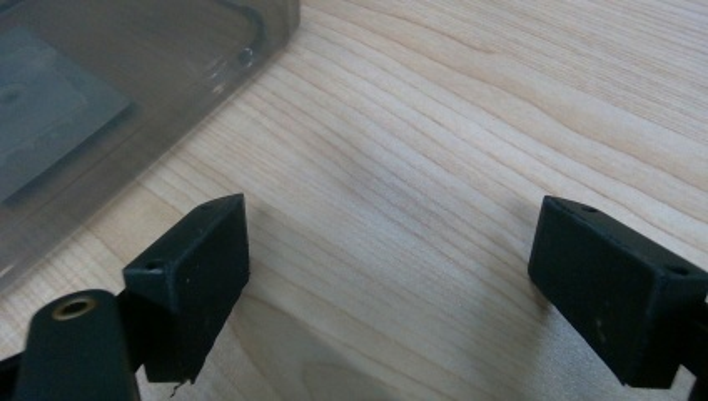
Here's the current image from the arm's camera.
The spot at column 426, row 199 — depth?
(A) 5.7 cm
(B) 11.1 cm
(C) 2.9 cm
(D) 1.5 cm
(B)
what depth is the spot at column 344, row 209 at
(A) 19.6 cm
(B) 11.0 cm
(B)
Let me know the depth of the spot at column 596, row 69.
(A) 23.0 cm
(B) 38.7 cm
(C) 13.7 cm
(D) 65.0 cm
(C)
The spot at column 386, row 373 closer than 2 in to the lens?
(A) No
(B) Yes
(A)
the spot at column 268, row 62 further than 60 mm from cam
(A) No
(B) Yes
(B)
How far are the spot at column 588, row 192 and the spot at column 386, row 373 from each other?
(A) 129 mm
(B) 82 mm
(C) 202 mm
(B)
